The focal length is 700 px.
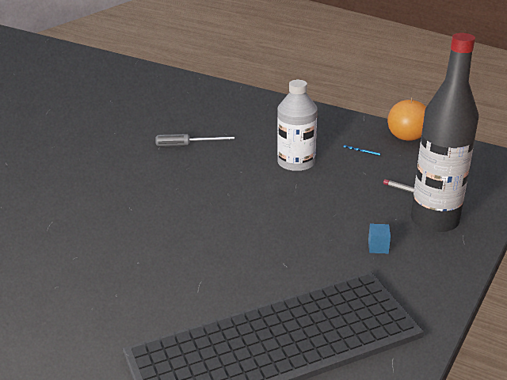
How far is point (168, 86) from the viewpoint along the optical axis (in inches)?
60.23

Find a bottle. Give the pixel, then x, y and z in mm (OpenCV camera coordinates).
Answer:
(447, 144), at (276, -65, 995)

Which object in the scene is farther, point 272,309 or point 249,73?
point 249,73

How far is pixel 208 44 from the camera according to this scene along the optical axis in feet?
11.760

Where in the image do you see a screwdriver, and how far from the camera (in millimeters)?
[181, 139], 1299 millimeters

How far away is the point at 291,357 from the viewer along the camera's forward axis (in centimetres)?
85.2

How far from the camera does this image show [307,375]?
0.837 m

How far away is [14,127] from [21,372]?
25.90 inches

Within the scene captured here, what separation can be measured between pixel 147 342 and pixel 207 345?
3.03 inches

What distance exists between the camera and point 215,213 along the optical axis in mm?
1130

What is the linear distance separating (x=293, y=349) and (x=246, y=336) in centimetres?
6.2

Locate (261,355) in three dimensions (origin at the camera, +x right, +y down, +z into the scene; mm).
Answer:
(9, 202, 851)

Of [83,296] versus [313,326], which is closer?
[313,326]

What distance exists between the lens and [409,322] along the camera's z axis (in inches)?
35.19

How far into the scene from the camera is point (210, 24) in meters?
3.821

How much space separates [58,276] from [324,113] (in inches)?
25.62

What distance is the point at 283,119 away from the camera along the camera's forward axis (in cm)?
118.8

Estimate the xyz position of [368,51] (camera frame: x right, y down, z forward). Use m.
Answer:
(0.573, -0.687, 3.473)

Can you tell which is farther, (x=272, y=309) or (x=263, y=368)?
(x=272, y=309)
